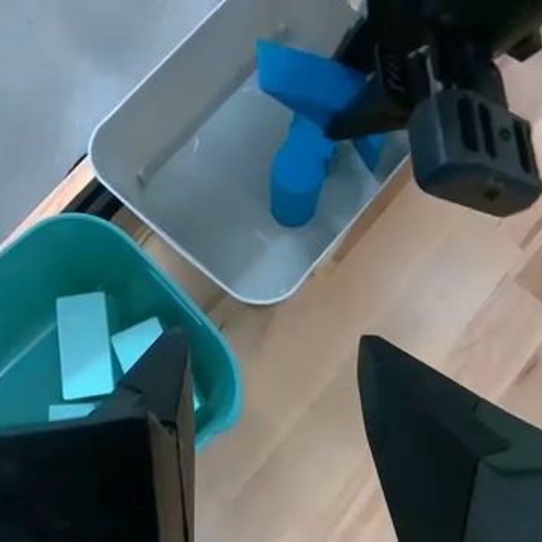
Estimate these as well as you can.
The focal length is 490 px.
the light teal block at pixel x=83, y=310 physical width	2.9 centimeters
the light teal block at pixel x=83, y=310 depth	28.7 centimeters
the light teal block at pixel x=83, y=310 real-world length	5.9 centimeters
